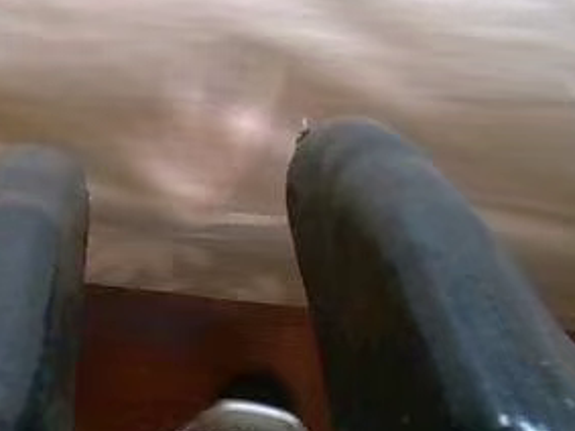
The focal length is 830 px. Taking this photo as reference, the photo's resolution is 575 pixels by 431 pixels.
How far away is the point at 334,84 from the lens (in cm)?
30.1

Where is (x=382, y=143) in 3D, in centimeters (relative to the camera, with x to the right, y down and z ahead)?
(1.0, -0.7, 8.7)

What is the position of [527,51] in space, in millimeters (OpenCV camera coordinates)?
(82, -57, 302)

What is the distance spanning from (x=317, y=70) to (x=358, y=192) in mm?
225

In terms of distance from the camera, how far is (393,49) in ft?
0.979

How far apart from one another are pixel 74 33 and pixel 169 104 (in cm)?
4.3

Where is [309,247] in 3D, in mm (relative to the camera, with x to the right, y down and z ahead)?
(2, 4, 90)

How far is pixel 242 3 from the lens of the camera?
0.289 metres

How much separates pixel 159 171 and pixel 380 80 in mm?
90

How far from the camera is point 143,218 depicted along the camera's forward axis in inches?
13.15

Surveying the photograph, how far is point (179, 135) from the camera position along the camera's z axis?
0.308 meters

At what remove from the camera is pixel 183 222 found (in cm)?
33.4

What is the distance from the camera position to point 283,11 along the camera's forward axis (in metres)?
0.291

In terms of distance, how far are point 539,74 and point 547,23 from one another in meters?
0.017

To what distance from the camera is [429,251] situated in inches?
2.72

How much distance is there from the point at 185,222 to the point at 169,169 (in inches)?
1.07

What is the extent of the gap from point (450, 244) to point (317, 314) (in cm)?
2.2

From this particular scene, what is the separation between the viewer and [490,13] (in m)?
0.298
